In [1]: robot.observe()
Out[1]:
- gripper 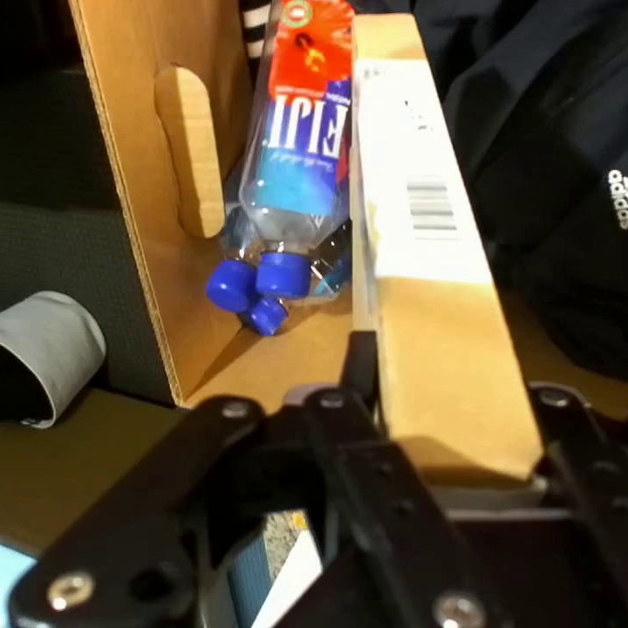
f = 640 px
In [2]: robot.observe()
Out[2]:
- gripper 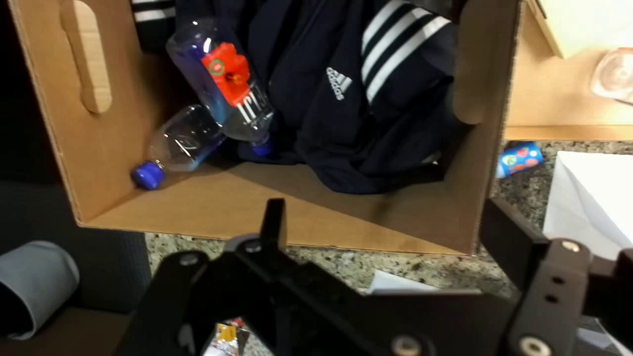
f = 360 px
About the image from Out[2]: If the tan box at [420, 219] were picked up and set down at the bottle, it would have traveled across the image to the left.
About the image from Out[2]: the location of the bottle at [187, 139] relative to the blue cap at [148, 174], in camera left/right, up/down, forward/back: 3.6 cm right, 4.5 cm up and 2.8 cm forward
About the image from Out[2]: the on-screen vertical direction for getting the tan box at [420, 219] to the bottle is up
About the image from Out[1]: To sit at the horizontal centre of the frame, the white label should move left.
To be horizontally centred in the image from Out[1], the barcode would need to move left.
